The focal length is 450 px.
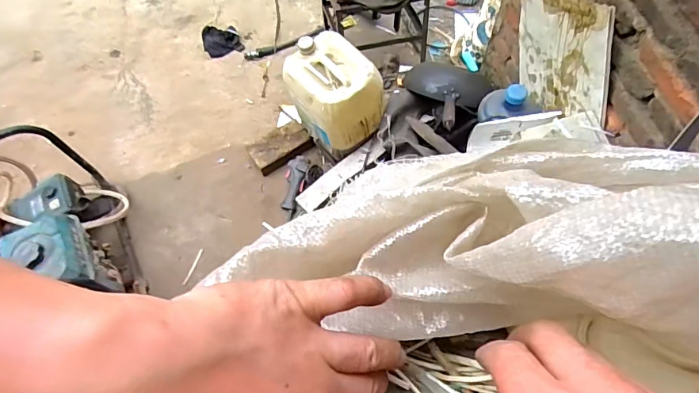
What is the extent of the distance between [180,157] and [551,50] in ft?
4.601

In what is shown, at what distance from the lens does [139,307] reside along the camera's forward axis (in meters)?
0.153

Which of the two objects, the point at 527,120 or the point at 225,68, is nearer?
the point at 527,120

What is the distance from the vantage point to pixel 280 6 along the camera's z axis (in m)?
1.951

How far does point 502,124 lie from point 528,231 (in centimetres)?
104.4

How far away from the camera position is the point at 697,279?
0.173 m

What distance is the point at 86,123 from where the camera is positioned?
205.0 cm

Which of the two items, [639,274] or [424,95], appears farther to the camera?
[424,95]

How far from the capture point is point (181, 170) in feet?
5.665

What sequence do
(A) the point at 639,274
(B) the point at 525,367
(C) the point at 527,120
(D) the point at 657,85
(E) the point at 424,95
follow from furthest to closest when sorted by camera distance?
(E) the point at 424,95 → (C) the point at 527,120 → (D) the point at 657,85 → (B) the point at 525,367 → (A) the point at 639,274

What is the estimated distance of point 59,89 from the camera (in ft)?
6.748

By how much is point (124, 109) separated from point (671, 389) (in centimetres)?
213.2

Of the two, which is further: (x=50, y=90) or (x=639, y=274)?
(x=50, y=90)

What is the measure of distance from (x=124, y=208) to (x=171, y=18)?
0.923 metres

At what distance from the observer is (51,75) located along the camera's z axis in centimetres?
204.3

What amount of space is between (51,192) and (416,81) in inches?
48.85

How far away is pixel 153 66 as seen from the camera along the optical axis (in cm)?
198.8

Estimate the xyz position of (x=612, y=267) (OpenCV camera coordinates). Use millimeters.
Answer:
(107, 29, 185)

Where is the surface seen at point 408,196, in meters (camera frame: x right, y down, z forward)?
(0.033, 0.000, 0.250)

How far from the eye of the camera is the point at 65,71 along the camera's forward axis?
6.716ft

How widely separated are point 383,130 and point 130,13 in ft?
4.495

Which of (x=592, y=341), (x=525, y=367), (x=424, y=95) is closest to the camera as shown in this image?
(x=525, y=367)

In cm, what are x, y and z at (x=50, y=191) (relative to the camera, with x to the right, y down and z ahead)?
(-98.8, -1.7, 149.7)
